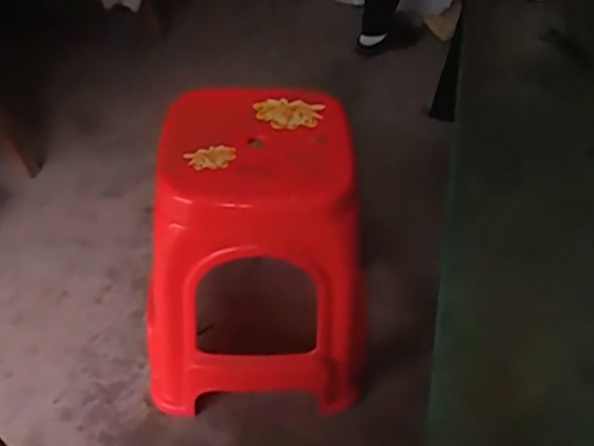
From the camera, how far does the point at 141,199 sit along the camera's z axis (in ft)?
4.954

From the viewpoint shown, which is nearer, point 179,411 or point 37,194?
point 179,411

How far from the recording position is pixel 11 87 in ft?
5.924

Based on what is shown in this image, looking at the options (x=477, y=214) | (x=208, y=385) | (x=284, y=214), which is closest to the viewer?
(x=284, y=214)

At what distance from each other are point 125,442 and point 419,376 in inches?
20.96

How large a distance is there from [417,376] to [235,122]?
57.4cm

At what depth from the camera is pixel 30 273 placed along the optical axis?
1.361m

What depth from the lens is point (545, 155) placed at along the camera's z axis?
2.853 feet

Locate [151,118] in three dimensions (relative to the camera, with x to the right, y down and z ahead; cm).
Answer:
(-39.6, -28.6, 170.9)

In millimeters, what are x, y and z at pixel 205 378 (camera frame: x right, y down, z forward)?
(-150, 254, 1025)

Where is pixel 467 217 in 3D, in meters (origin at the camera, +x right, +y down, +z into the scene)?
(0.320, -0.010, 1.177)

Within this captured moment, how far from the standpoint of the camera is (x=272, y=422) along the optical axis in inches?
42.62

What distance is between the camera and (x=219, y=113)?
0.959m

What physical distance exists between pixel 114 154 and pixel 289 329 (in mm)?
724

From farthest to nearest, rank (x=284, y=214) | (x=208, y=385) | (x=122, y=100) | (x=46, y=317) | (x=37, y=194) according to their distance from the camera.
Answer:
1. (x=122, y=100)
2. (x=37, y=194)
3. (x=46, y=317)
4. (x=208, y=385)
5. (x=284, y=214)

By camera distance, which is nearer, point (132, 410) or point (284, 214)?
point (284, 214)

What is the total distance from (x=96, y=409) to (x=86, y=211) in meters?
0.544

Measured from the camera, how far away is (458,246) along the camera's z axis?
117.1cm

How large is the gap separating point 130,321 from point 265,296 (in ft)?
0.887

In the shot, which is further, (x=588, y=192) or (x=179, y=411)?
(x=179, y=411)

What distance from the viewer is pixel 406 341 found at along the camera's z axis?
1.191m

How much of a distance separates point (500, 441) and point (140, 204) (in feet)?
3.814

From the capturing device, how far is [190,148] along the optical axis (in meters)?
0.913
